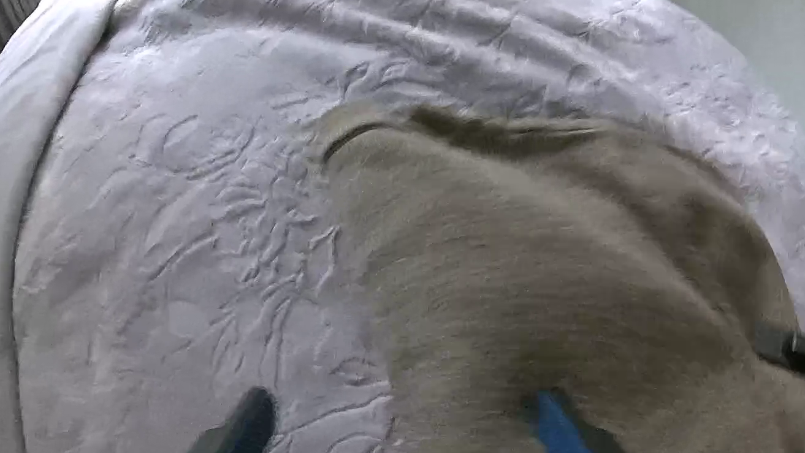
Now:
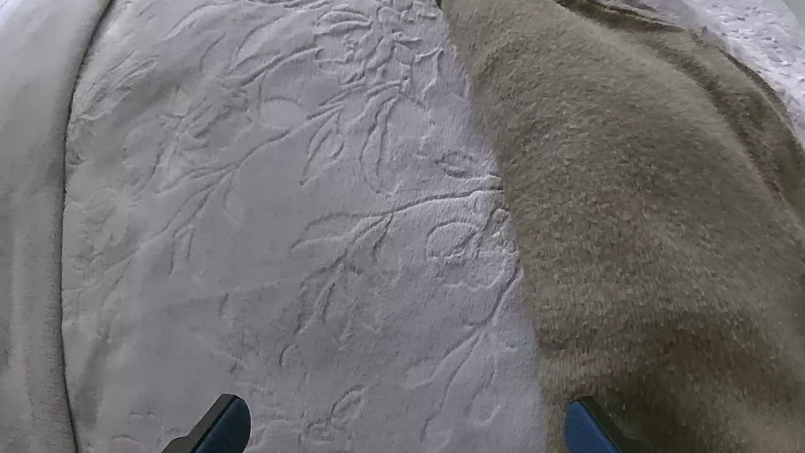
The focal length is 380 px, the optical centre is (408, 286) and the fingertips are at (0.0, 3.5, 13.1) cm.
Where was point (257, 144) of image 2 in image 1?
[168, 351]
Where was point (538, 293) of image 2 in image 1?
out of view
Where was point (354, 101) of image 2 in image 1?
[251, 304]
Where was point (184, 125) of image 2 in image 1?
[107, 318]
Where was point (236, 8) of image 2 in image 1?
[145, 178]
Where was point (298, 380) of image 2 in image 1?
out of view
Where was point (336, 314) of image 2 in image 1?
out of view
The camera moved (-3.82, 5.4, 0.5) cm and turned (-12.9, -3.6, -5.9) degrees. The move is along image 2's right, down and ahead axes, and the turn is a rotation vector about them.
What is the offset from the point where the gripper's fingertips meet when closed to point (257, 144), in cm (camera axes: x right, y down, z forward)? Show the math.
Same point in image 1: (168, 351)
Lens distortion: too large to triangulate
Depth by eye ≈ 17.0 cm
Right of the camera ≈ -7.6 cm
Down from the camera ≈ -7.2 cm
Offset = (right, down, depth) - fingertips = (-7.6, -7.2, 17.0) - (0.0, 3.5, 13.1) = (-7.6, -10.7, 3.9) cm
If I closed now, would that point be between the fingertips? no
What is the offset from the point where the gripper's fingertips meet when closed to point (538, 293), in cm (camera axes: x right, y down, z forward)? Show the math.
Same point in image 1: out of view, so can't triangulate
Depth by eye ≈ 13.8 cm
Right of the camera ≈ 4.9 cm
Down from the camera ≈ 0.2 cm
Offset = (right, down, depth) - fingertips = (4.9, 0.2, 13.8) - (0.0, 3.5, 13.1) = (4.9, -3.3, 0.7) cm
If I closed now, would that point be between the fingertips? no
